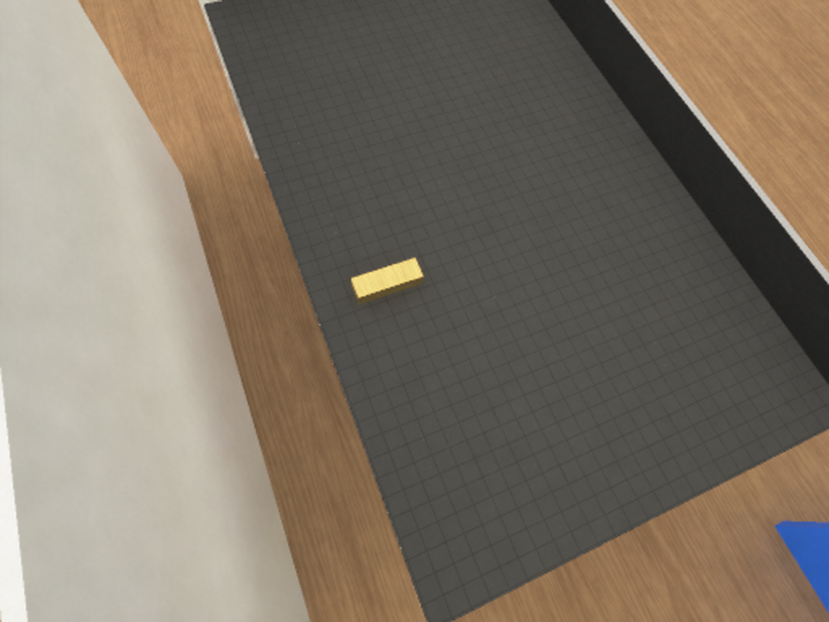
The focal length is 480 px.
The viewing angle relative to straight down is 23 degrees.
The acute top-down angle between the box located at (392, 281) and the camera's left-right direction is 22 degrees.
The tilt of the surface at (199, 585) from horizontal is 90 degrees.
